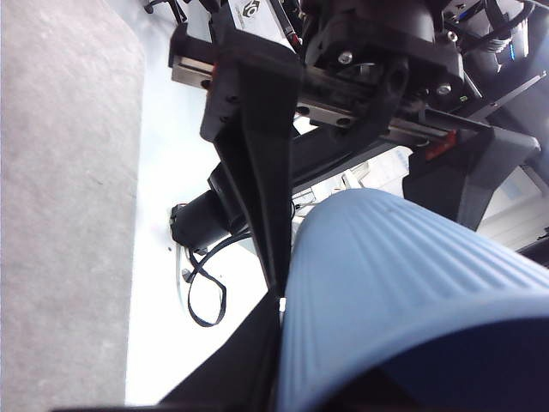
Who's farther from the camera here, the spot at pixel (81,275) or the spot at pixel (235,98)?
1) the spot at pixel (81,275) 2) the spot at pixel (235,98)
1
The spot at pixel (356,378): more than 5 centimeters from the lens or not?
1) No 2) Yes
2
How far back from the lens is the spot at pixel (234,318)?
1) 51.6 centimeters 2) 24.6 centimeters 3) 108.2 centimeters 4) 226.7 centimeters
1
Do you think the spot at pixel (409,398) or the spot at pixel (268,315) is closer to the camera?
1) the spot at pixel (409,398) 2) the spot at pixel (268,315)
1
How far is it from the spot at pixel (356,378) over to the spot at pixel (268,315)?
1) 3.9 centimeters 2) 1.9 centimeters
1
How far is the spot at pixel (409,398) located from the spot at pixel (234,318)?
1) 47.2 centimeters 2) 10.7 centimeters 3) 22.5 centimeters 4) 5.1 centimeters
1
